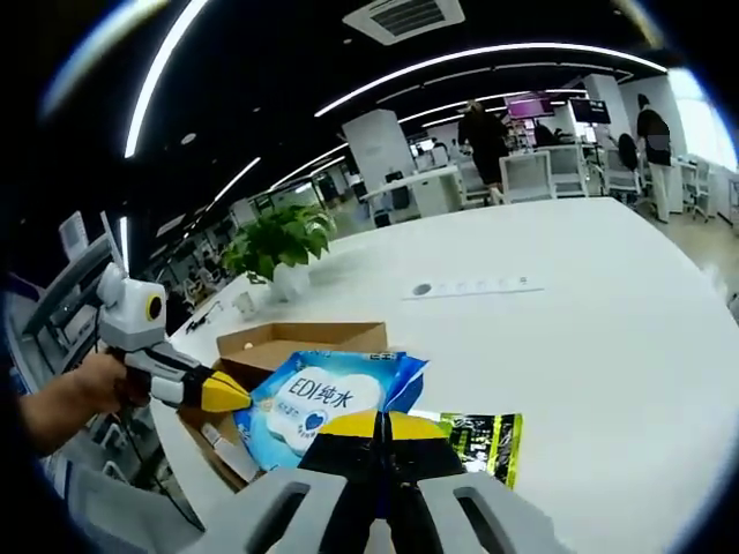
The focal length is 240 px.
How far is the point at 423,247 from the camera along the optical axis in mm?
731

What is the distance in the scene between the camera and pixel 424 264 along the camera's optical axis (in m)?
0.620

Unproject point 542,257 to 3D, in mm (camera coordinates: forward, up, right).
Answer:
(443, 84, 351)

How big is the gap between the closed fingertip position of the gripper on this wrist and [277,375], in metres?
0.136

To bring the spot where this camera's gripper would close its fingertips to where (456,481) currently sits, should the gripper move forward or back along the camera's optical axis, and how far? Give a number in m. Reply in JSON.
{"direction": "back", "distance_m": 0.077}

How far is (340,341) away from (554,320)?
0.361m

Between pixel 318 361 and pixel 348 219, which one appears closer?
pixel 318 361

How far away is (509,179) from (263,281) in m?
1.870

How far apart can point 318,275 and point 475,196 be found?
259.0cm

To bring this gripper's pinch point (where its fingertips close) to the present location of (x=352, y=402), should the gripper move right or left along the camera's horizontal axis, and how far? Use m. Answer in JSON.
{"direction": "left", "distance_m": 0.029}

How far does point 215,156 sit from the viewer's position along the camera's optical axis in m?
3.030

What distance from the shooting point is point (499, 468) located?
17.3cm

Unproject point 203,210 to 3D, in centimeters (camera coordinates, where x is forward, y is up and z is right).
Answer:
(473.8, 218.7, -448.8)

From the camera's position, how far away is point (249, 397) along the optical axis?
18.9 cm

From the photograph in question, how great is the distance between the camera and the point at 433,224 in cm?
90.4

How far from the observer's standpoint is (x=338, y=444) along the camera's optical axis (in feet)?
0.245

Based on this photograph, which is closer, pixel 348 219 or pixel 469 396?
pixel 469 396

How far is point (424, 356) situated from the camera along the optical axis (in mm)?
353

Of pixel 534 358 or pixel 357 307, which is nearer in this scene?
pixel 534 358

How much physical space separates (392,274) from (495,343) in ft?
1.231

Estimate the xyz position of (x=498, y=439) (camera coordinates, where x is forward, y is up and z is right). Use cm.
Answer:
(20.1, -14.8, 12.2)

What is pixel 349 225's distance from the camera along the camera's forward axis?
4.932 m

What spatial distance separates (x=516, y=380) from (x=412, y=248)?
56.3 centimetres

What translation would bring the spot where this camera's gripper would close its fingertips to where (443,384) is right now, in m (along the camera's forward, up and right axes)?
(0.167, -0.059, 0.071)

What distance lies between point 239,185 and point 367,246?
6.048 metres

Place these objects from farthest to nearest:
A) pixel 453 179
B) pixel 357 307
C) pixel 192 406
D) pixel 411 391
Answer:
pixel 453 179, pixel 357 307, pixel 192 406, pixel 411 391

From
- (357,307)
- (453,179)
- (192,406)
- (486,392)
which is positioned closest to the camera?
(192,406)
